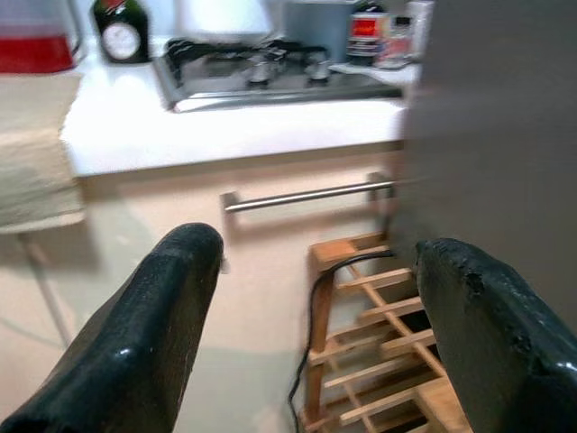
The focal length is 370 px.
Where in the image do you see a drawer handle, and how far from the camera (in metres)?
(306, 194), 0.397 metres

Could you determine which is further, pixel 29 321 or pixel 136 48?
pixel 136 48

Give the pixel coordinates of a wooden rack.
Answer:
(369, 362)

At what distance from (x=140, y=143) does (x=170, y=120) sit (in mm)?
42

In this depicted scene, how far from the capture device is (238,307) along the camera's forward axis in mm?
473

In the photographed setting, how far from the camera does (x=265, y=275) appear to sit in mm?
463

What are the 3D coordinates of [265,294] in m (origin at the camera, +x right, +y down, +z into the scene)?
(-0.028, 0.109, 0.479)

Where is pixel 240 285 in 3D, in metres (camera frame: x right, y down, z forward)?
(-0.058, 0.093, 0.456)

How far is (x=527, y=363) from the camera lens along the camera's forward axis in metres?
0.059

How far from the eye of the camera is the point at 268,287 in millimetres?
474

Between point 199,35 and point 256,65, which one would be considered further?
point 199,35

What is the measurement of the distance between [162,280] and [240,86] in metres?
0.386

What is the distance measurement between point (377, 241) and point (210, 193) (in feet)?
0.758

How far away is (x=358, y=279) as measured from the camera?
410 millimetres

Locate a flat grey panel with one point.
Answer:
[506, 125]

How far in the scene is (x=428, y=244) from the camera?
9.8cm

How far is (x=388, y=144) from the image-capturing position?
423mm

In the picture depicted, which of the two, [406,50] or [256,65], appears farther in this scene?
[406,50]

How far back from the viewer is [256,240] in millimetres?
431

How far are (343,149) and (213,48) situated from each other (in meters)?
0.366
